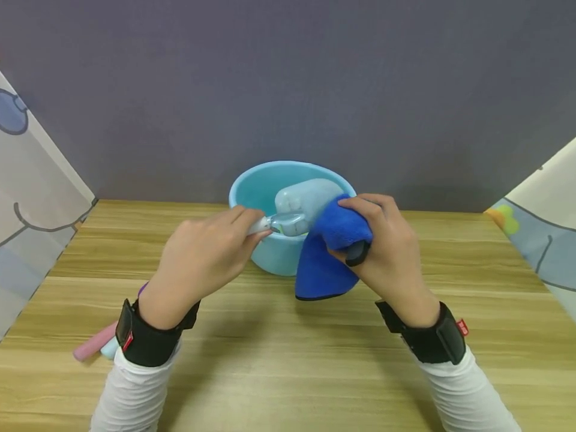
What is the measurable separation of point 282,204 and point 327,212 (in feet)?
0.17

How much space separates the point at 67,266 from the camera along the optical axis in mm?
514

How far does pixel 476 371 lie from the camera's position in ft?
1.06

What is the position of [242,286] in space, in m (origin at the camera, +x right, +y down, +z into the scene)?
(-0.089, 0.154, 0.527)

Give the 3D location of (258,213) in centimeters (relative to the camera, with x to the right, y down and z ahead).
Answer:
(-3.2, -0.2, 29.0)

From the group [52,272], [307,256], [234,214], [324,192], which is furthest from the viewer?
[52,272]

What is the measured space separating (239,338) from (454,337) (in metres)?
0.31

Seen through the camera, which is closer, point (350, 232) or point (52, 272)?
point (350, 232)

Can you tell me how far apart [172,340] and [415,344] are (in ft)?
0.88

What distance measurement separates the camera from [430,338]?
307mm

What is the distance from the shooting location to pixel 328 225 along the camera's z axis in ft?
0.99

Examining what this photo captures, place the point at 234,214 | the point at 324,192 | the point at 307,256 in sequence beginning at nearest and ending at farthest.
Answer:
the point at 234,214 → the point at 324,192 → the point at 307,256

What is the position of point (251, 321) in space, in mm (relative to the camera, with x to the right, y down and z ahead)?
(-64, 208, 476)

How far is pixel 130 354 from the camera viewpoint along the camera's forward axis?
10.07 inches

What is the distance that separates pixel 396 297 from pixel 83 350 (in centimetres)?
45.3

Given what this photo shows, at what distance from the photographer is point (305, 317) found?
48.9 centimetres

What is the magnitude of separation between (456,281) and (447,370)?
0.31m

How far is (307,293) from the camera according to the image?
412mm

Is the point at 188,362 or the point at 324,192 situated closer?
the point at 324,192

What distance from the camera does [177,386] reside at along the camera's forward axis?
39.0cm

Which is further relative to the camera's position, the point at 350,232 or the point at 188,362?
the point at 188,362

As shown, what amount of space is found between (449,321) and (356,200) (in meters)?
0.18

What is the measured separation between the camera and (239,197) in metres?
0.47
